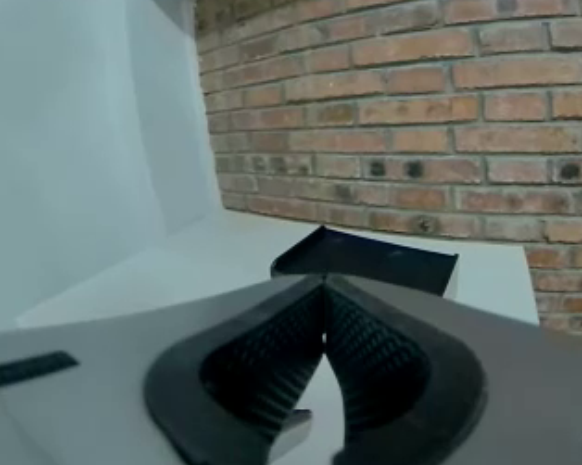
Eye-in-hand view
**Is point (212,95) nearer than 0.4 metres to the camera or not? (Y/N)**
N.

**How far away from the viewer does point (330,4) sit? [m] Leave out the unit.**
0.423

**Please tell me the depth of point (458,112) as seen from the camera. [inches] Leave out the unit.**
15.7

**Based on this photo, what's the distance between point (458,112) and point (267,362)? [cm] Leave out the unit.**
49.3

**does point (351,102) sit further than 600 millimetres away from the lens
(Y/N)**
N.

